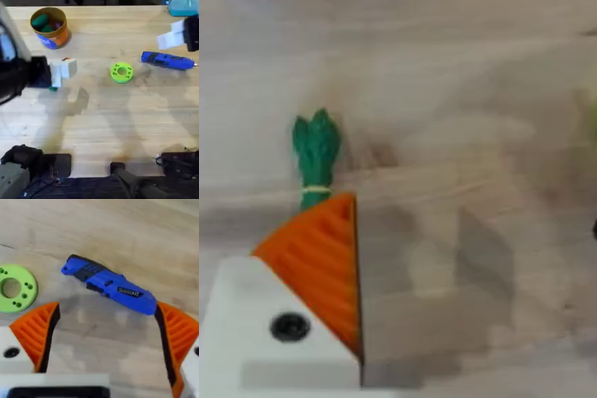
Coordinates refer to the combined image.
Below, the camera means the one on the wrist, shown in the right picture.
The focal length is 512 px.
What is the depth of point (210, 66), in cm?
37.7
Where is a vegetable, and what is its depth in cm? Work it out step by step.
Location: (316, 148)
Edge pixels: (296, 161), (339, 155)
Size in the image = √((339 − 296)² + (161 − 155)²) = 43 px
Physical size ≈ 3.1 cm
Distance from the camera = focal length × physical size ÷ size in the image = 512 × 3.1 ÷ 43 = 36.9 cm
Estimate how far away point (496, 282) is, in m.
0.378
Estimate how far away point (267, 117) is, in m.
0.375
